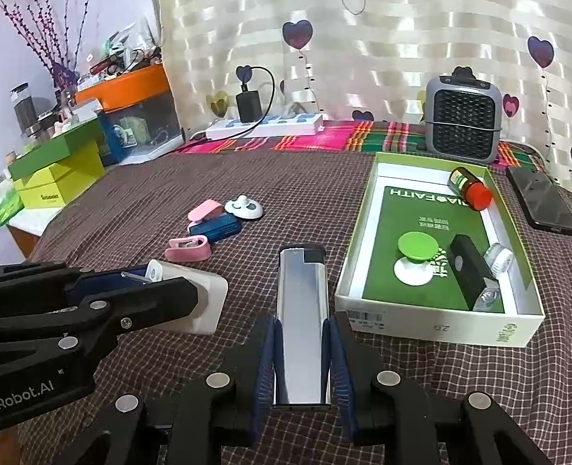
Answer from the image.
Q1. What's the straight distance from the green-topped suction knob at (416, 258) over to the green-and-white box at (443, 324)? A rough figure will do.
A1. about 6 cm

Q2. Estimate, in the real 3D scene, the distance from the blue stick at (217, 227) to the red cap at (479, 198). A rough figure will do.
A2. about 28 cm

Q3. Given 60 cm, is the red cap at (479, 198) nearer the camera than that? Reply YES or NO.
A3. YES

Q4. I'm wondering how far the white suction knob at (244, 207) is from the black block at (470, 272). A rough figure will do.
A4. about 23 cm

